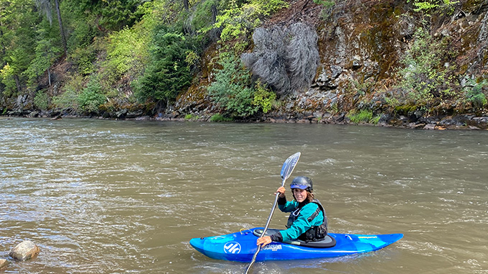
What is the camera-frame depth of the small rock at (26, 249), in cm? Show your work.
Opposite edges: (9, 254), (38, 246)
True span parallel to the image plane ≈ 34.1 cm
Apparent span = √((38 − 9)² + (254 − 246)²) = 30 px
Focal length ≈ 420 px
Depth = focal length × true span / apparent span = 420 × 34.1 / 30 = 477.4 cm
